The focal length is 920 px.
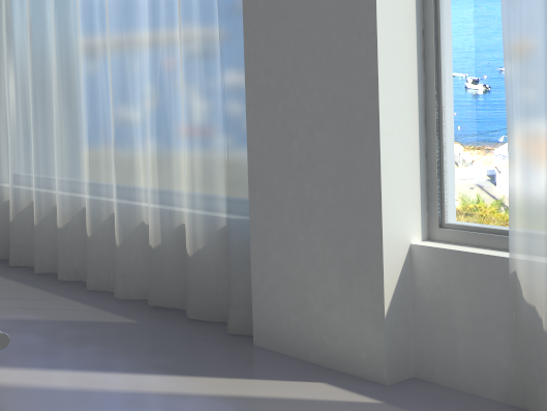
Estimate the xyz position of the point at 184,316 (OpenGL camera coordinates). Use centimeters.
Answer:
(-44, -54, -451)

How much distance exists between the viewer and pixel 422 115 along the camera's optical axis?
3.47m

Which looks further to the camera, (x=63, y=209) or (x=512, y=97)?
(x=63, y=209)

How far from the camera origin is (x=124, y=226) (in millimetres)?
4790

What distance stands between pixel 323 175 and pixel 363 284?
0.44 m

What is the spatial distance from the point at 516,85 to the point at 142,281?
8.05ft

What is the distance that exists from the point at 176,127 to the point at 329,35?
1.24 meters

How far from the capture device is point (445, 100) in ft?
11.3

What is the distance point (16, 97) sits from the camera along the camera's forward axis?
5.67 meters

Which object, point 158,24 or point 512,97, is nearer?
point 512,97

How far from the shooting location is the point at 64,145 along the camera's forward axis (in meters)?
5.24

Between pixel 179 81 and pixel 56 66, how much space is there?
3.73 ft

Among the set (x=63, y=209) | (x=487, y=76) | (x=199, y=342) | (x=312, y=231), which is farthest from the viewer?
(x=63, y=209)

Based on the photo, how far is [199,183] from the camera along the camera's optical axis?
14.0 feet

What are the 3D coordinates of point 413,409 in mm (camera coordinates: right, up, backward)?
(463, -679, -3193)

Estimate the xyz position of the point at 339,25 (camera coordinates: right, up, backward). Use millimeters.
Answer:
(247, 672, -3414)

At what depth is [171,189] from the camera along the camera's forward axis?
14.8ft

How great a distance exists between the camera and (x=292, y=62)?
11.9 feet

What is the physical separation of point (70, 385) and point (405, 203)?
4.68 feet

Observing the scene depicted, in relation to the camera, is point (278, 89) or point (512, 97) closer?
point (512, 97)

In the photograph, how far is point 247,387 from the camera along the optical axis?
11.3ft

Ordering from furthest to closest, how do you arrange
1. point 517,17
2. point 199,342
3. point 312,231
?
1. point 199,342
2. point 312,231
3. point 517,17

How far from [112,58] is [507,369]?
256 cm
